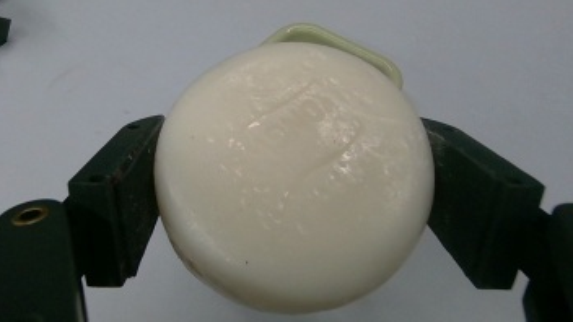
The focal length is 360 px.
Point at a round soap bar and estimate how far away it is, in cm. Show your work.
Location: (293, 171)
Edges: (234, 58), (354, 298)
Size in the image = √((354 − 234)² + (298 − 58)²) = 268 px
True size ≈ 5.9 cm
Distance = focal length × true size / size in the image = 360 × 5.9 / 268 = 7.9 cm
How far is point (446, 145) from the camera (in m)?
0.08
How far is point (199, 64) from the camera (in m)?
0.26
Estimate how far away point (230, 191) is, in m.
0.07
